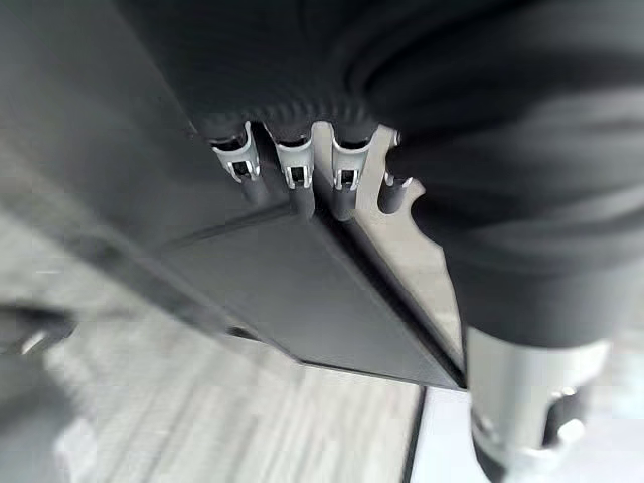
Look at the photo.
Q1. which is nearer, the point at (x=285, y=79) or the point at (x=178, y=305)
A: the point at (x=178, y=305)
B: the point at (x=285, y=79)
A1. B

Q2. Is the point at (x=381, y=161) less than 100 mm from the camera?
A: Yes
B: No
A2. B

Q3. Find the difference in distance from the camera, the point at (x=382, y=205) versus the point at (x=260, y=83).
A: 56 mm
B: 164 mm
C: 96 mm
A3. C

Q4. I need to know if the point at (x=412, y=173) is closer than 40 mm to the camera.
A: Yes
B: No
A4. B

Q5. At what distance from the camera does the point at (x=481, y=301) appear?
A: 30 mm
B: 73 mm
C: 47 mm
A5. B

